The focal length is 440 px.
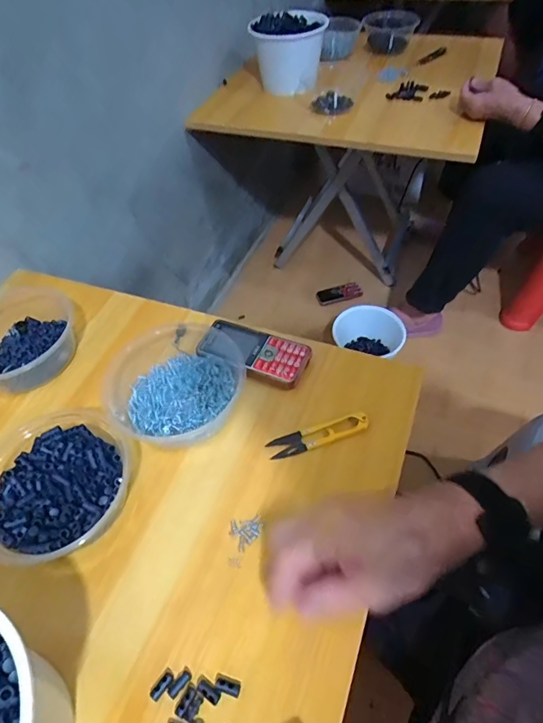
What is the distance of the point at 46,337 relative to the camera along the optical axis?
1.811ft

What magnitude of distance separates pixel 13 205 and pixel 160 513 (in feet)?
1.664

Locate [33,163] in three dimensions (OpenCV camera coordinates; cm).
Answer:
(-35.1, -29.4, 65.4)

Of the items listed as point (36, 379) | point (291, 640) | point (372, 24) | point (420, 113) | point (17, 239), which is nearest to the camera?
point (291, 640)

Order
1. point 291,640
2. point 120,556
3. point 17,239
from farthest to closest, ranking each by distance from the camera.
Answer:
point 17,239 → point 120,556 → point 291,640

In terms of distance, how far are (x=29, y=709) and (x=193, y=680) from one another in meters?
0.132

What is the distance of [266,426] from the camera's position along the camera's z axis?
46.6cm

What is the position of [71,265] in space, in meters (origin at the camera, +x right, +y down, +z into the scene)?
(-0.338, -0.162, 0.747)

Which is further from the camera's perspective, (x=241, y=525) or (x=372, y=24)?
(x=372, y=24)

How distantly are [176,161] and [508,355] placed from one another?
993mm

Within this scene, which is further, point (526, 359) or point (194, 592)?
point (526, 359)

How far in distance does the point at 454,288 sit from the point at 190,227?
81.5 centimetres

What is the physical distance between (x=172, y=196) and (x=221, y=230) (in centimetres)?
24.8

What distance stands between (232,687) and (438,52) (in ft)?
4.560

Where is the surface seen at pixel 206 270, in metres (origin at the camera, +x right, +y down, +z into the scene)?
(-0.182, -0.254, 1.239)

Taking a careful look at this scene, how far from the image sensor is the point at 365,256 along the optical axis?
1.481 meters

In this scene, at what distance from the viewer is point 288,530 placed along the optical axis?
0.326 metres

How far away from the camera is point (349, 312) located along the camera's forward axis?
1.109m

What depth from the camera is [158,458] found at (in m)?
0.453

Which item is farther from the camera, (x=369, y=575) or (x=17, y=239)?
(x=17, y=239)

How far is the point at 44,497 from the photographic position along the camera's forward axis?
1.301 ft

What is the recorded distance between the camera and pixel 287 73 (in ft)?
3.235

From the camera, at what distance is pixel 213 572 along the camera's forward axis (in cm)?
38.4
